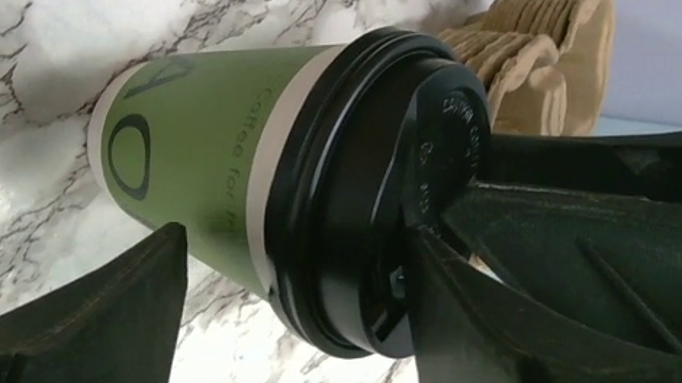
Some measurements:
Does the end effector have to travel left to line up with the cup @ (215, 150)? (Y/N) Y
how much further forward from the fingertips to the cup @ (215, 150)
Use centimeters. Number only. 1.8
